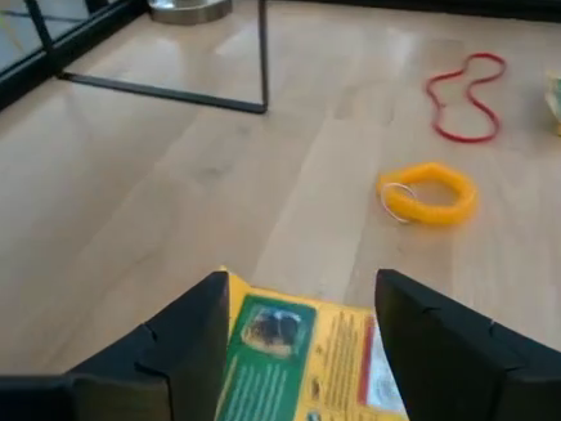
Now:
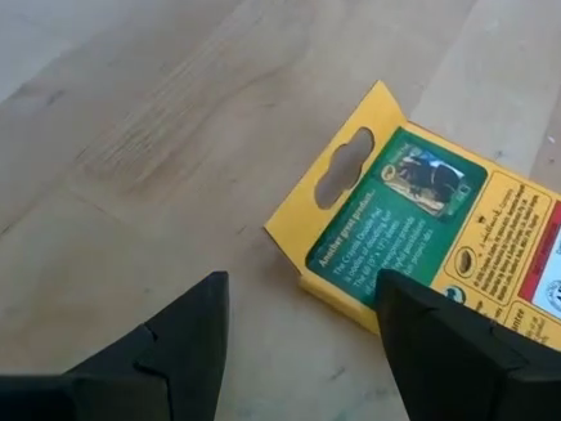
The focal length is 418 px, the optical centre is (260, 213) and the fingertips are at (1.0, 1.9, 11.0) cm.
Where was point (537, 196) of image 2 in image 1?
[353, 315]
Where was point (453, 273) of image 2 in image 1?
[308, 401]
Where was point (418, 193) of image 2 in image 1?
[271, 343]
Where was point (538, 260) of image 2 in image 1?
[364, 368]
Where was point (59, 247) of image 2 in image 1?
out of view
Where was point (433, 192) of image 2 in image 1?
[281, 339]
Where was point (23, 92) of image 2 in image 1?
out of view
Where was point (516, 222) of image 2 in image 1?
[343, 342]
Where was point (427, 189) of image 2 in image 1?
[276, 338]
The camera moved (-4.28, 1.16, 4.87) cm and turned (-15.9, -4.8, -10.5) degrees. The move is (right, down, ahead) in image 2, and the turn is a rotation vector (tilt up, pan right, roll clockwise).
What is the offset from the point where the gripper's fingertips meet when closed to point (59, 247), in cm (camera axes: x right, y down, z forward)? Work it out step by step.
Same point in image 1: out of view, so can't triangulate
Estimated depth ≈ 13.7 cm
Right of the camera = (x − centre x) × depth ÷ focal length = (59 − 260) × 13.7 ÷ 418 = -6.6 cm
Down from the camera = (y − centre y) × depth ÷ focal length = (247 − 213) × 13.7 ÷ 418 = 1.1 cm
Offset = (right, down, depth) − fingertips = (-6.6, 1.1, 13.7) − (1.0, 1.9, 11.0) = (-7.6, -0.8, 2.7) cm
Is that point where the fingertips would close? no
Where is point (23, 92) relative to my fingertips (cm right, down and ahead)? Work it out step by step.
Same point in image 1: out of view, so can't triangulate
Estimated depth ≈ 17.2 cm
Right of the camera = (x − centre x) × depth ÷ focal length = (23 − 260) × 17.2 ÷ 418 = -9.8 cm
Down from the camera = (y − centre y) × depth ÷ focal length = (92 − 213) × 17.2 ÷ 418 = -5.0 cm
Offset = (right, down, depth) − fingertips = (-9.8, -5.0, 17.2) − (1.0, 1.9, 11.0) = (-10.8, -6.9, 6.2) cm
Is that point where the fingertips would close? no
